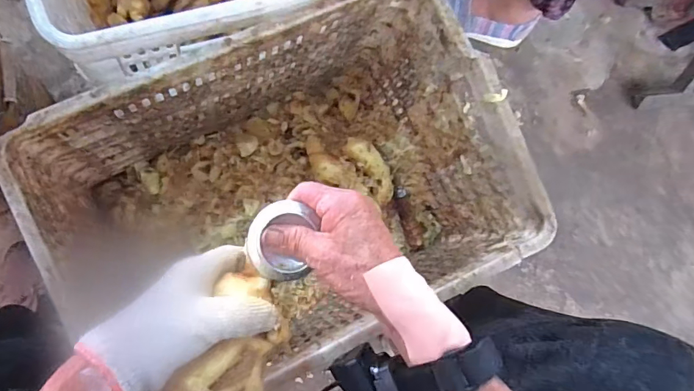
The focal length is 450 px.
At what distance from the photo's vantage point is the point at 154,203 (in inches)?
25.96

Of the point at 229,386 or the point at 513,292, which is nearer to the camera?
the point at 229,386

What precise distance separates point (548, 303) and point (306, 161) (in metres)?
0.500

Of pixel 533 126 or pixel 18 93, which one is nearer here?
pixel 18 93

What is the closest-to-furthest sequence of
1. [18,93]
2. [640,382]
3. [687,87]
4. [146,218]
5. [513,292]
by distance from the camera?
1. [640,382]
2. [18,93]
3. [146,218]
4. [513,292]
5. [687,87]

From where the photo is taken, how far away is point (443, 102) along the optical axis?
620mm

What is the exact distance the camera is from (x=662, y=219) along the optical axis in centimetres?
95.1

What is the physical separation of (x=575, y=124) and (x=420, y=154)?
0.380 meters

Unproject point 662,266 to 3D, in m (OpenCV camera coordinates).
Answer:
(0.582, 0.137, 0.929)

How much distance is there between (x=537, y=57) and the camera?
90.7 centimetres

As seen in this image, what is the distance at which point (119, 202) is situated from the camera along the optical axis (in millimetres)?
655

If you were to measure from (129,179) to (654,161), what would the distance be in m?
0.964

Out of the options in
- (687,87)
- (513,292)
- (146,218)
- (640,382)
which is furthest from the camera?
(687,87)

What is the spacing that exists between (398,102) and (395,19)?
0.407ft

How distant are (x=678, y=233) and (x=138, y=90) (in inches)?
39.31

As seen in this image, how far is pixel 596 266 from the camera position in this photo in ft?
2.905

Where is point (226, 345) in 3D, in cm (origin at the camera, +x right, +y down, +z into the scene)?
(-8.9, 11.0, 31.3)

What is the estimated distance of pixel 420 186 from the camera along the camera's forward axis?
72.4cm

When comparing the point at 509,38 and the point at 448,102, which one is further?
the point at 509,38

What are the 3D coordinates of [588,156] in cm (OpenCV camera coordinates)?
(45.5, -7.3, 94.4)

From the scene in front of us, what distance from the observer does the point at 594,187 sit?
0.926 meters

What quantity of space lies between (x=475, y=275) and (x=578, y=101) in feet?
1.871

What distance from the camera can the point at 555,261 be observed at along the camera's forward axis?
2.801ft
